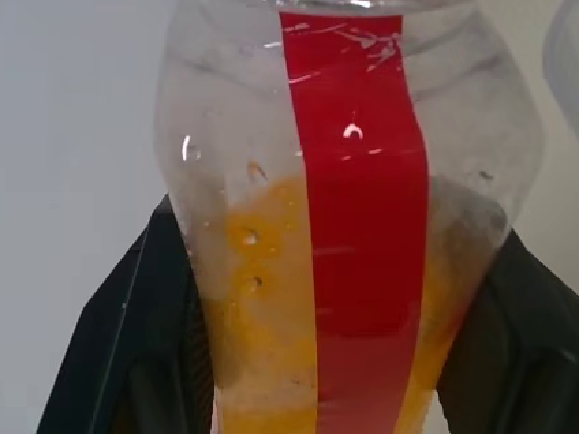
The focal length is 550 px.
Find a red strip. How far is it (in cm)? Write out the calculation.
Pixel: (357, 257)
Opposite edges: (312, 244), (425, 235)
Size in the image = √((425 - 312)² + (244 - 235)²) = 113 px
True size ≈ 1.3 cm
Distance from the camera = focal length × true size / size in the image = 550 × 1.3 / 113 = 6.3 cm
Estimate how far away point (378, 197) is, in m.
0.065
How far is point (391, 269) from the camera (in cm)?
6.3
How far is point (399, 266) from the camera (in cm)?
6.3
